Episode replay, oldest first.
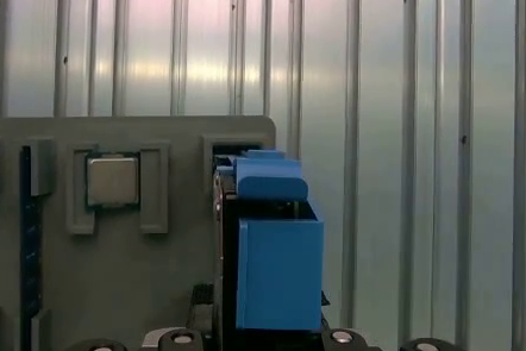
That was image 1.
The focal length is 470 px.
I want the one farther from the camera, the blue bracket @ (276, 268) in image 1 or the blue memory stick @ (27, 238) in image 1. The blue memory stick
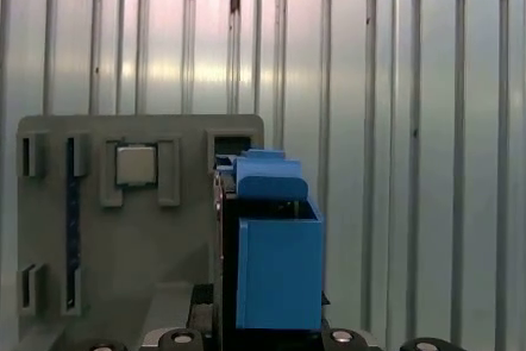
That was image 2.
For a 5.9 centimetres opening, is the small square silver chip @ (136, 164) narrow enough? Yep
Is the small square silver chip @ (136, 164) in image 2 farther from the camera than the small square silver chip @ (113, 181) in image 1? Yep
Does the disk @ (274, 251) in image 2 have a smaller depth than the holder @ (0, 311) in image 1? Yep
